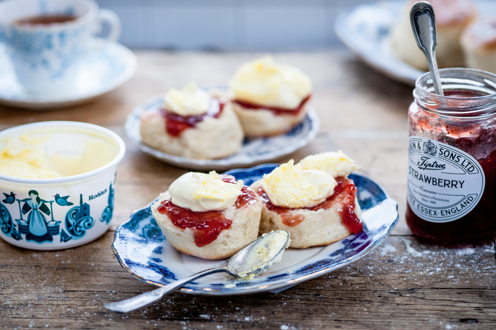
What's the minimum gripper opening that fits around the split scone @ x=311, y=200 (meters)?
0.062
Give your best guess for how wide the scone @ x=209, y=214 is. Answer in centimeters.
6.9
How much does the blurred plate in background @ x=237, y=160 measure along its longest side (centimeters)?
16.0
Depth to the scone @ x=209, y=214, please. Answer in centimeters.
47.1
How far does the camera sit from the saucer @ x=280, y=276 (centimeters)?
45.5
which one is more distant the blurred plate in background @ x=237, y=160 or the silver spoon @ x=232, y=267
blurred plate in background
